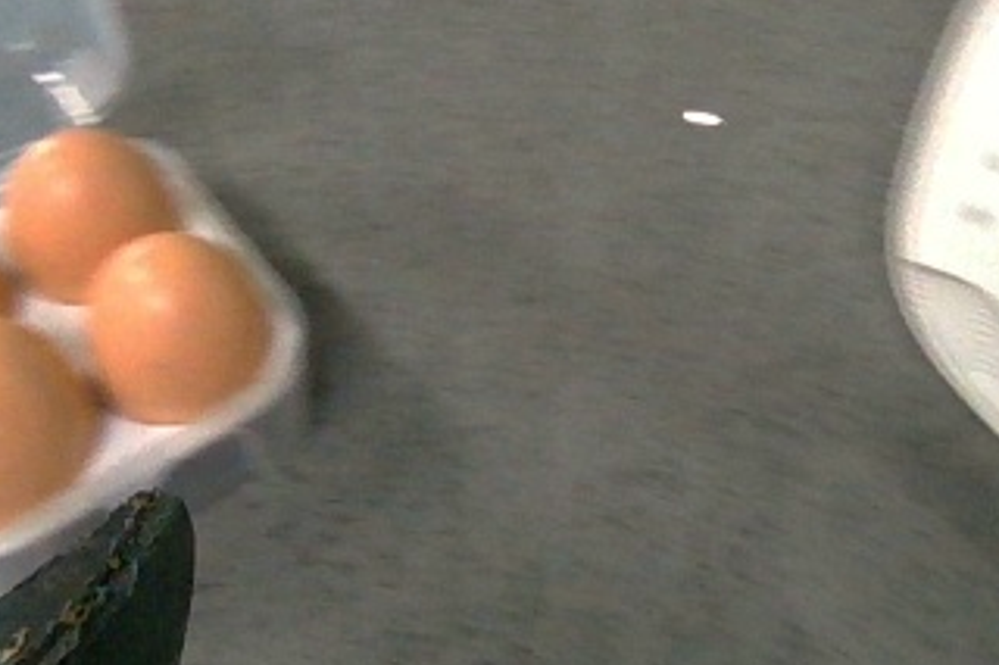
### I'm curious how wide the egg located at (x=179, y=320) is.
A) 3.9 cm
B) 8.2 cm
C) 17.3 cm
A) 3.9 cm

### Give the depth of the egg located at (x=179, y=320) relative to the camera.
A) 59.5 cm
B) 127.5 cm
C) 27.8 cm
C) 27.8 cm

